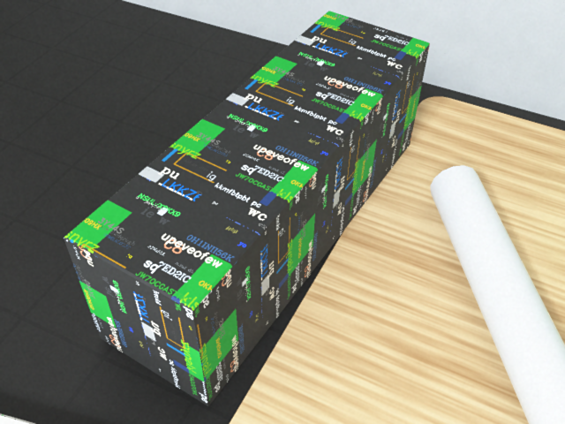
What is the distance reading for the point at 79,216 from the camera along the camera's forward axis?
0.33 metres

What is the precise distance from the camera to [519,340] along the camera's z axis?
0.25 metres

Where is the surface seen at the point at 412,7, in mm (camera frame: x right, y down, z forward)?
(145, -228, 706)

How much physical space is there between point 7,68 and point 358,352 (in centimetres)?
30.2

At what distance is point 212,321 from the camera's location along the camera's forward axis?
8.76 inches

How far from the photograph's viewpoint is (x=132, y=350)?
0.26 metres

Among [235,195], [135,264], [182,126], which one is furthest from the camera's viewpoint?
[182,126]

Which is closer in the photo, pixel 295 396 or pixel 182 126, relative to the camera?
pixel 295 396

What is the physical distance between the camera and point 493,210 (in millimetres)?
299

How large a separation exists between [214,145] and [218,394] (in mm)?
102

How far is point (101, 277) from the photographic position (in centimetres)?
23.1

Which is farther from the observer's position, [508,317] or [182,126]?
[182,126]

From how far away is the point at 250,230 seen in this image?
229mm

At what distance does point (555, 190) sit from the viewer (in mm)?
342

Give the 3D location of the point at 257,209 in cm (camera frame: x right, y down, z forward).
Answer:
(-0.9, -0.1, 23.6)

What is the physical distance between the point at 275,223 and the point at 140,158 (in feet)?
0.48

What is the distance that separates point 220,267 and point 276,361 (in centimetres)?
7.1

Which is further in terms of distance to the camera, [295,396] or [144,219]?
[295,396]

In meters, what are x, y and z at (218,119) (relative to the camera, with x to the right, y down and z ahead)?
(-0.028, -0.040, 0.273)

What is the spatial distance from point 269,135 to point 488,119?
0.581ft

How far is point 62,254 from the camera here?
309 millimetres

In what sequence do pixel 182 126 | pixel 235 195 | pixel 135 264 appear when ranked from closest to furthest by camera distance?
pixel 135 264, pixel 235 195, pixel 182 126

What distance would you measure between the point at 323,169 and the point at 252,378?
9.2cm
